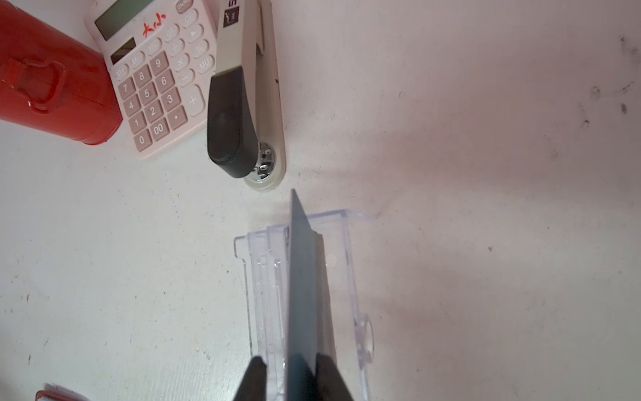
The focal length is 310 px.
How far into the scene is pixel column 0, row 367, counting from the camera? In cm, please. Round it. Format: JSON
Answer:
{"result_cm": 33}
How far into the scene is pixel column 613, row 160, counting from the camera? In cm, please. Round it. Format: JSON
Answer:
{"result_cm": 19}
How far into the scene is pixel column 48, row 207, counting from the camera? In cm, please. Round it. Format: JSON
Answer:
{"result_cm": 33}
How far into the scene is pixel column 250, row 338, counting from the camera? In cm, please. Round it. Format: JSON
Answer:
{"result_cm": 24}
How far into the scene is pixel column 255, row 363, counting from the camera? In cm, please. Round it. Format: JSON
Answer:
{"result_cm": 9}
